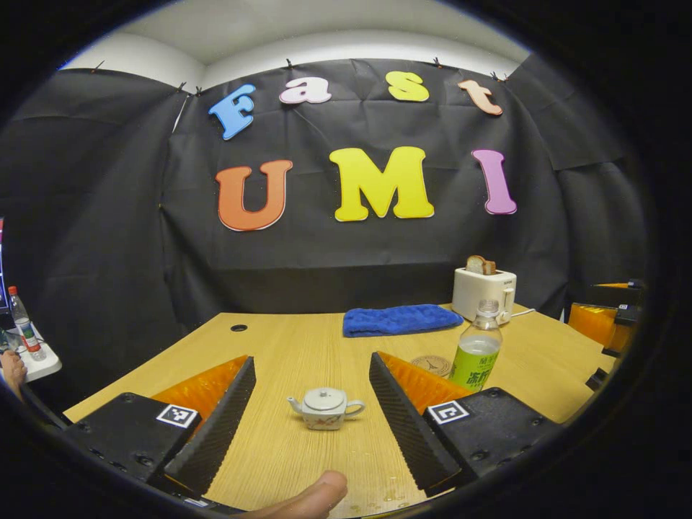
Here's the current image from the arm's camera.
Ranking pixel (484, 321) and pixel (388, 252) by depth, the farther comes out as pixel (388, 252).
The z-distance from the camera to pixel (315, 289) is 74 centimeters.
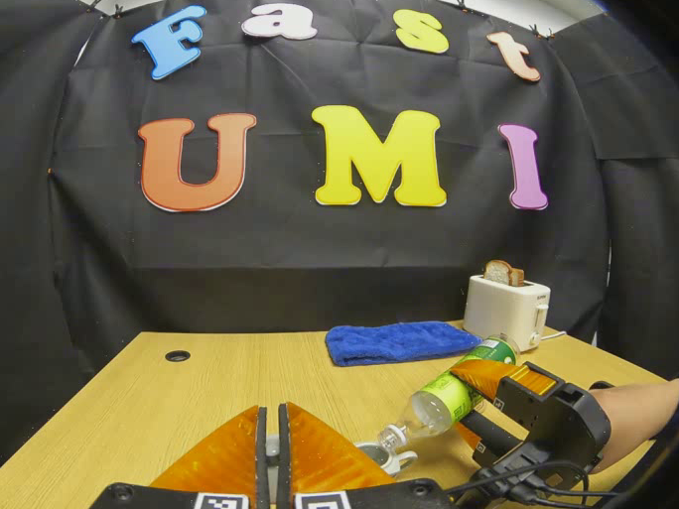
Ranking pixel (93, 368) and pixel (414, 383) by depth, the farther comes out as pixel (93, 368).
The z-distance from the camera to pixel (407, 234) is 77 centimeters.
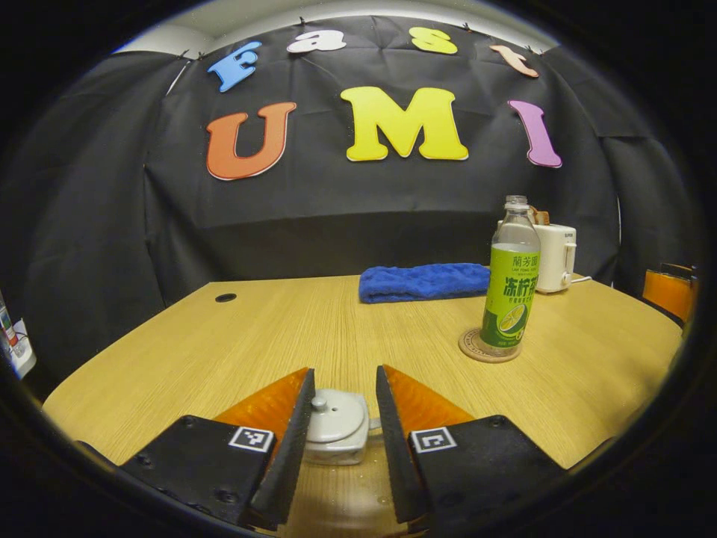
Ranking pixel (263, 240) and pixel (537, 297) by depth, the farther comes out as pixel (263, 240).
The z-distance from the camera to pixel (315, 301) is 46 centimeters.
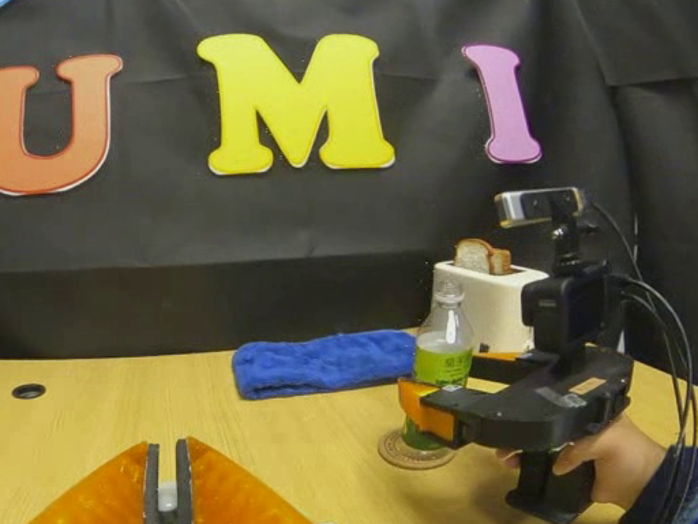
Ranking pixel (416, 205) and pixel (385, 355) by depth, the farther comes out as pixel (416, 205).
The z-distance from the camera to pixel (199, 336) is 70 centimeters.
